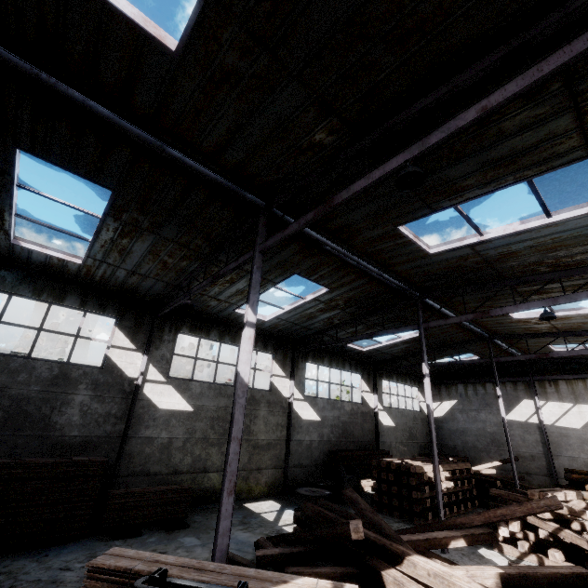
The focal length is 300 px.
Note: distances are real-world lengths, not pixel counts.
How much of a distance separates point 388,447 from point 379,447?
1522 millimetres

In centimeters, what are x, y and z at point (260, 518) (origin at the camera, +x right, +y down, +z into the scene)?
(-125, 849, 1128)

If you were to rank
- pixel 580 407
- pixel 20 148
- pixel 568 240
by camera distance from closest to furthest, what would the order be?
pixel 20 148 < pixel 568 240 < pixel 580 407

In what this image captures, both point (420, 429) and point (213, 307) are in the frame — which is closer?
point (213, 307)

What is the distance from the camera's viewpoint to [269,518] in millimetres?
11341

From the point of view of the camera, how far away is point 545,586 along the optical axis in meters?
5.14

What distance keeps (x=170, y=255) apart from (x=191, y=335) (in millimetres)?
5171

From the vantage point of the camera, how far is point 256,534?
9.72 m

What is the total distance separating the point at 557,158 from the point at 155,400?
14292 millimetres

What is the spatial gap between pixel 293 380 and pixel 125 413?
27.8 feet

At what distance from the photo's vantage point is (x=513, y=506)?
665cm

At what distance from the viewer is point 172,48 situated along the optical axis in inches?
177

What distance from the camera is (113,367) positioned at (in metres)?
11.6

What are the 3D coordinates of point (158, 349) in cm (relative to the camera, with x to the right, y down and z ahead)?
(-584, 239, 1286)

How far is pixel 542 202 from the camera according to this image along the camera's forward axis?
259 inches

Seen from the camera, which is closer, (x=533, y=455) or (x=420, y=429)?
(x=533, y=455)

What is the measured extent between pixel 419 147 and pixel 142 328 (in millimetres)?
12241

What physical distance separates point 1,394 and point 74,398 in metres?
1.94

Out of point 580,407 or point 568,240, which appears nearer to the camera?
point 568,240

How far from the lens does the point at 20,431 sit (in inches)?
375

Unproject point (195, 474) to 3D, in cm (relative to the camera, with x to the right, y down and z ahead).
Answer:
(-413, 758, 1257)

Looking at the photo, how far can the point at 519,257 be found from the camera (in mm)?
8766

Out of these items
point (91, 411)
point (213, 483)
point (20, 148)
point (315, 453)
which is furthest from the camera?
point (315, 453)
